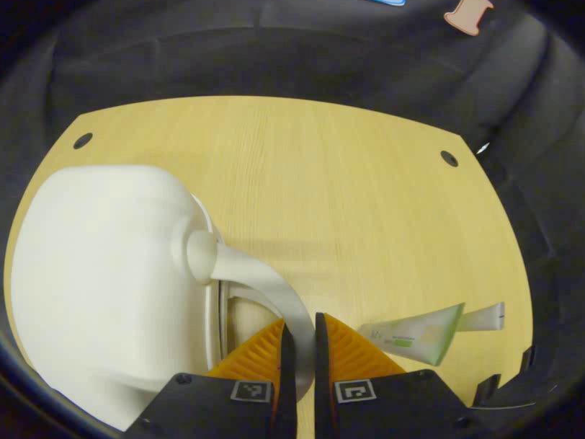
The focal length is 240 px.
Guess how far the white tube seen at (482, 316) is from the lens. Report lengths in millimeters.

189 millimeters

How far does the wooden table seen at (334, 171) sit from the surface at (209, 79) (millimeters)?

607 millimeters

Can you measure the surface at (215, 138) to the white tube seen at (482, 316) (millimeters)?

564 millimeters

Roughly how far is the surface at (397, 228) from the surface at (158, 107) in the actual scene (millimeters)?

665 millimeters

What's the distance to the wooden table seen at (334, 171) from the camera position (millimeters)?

423 millimeters

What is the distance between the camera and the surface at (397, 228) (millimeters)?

376 millimeters

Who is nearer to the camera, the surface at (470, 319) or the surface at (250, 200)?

The surface at (470, 319)

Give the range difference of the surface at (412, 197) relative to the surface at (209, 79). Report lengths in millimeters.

-195 millimeters

